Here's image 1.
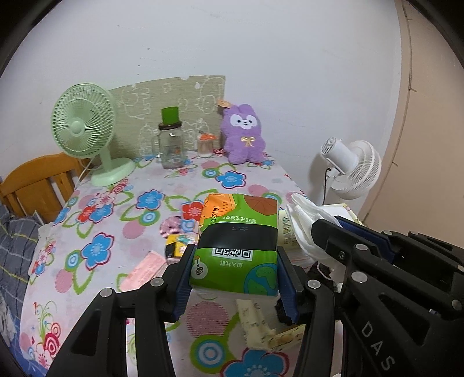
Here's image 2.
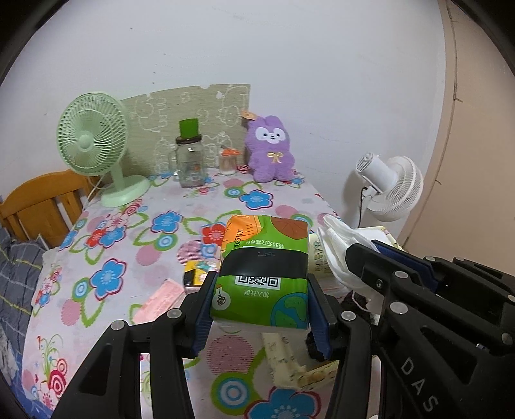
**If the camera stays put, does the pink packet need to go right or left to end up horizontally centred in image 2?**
right

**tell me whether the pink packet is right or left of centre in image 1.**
left

